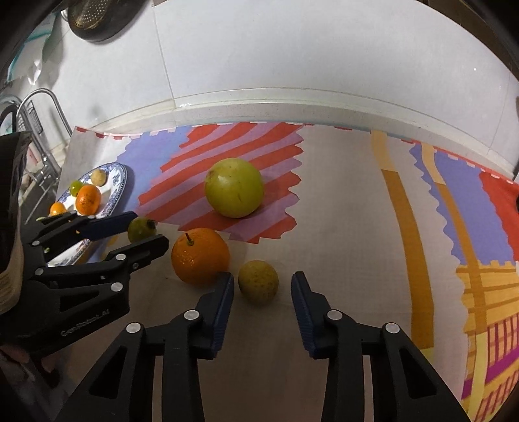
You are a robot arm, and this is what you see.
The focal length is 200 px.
In normalised coordinates running from -1 at the left edge to +1 at the right edge, is the green fruit at (141, 227)'s horizontal coordinate positive or negative?
Answer: negative
If the big yellow-green fruit at (233, 182) were exchanged with the green fruit at (141, 227), would the big yellow-green fruit at (233, 182) have to travel rightward in the camera's view?
Answer: no
To push the blue-and-white plate at (112, 189) out of the shot without it ever being centred, should the camera turn left or right?
Answer: right
